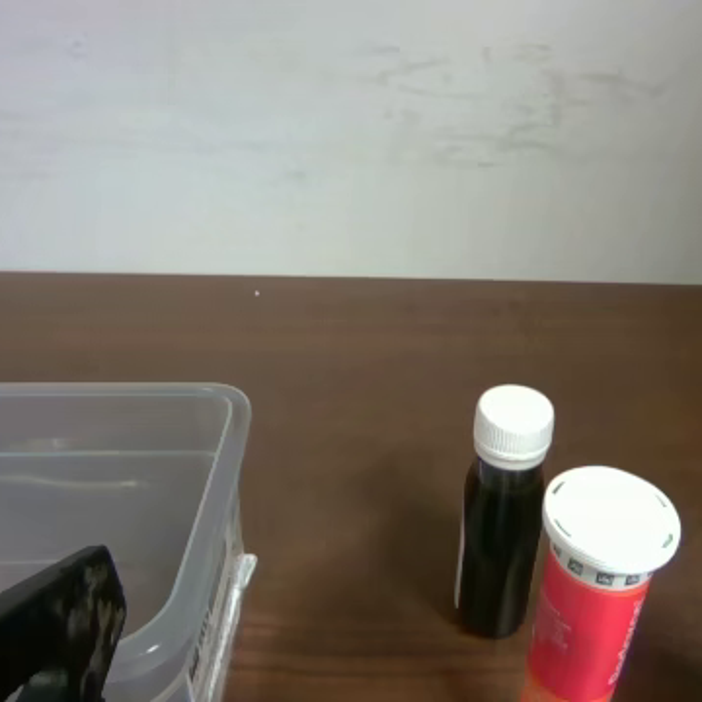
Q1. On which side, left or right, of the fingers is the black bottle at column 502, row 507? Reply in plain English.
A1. In this image, the black bottle at column 502, row 507 sits on the gripper's right.

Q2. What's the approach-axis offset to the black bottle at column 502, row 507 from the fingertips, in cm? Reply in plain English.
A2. The forward distance from the fingertips along the gripper's pointing direction to the black bottle at column 502, row 507 is 12.5 cm.

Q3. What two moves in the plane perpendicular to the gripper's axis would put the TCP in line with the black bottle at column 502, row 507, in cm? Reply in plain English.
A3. The sideways and vertical offset from the gripper's axis to the black bottle at column 502, row 507 is 2.9 cm to the right and 8.6 cm down.

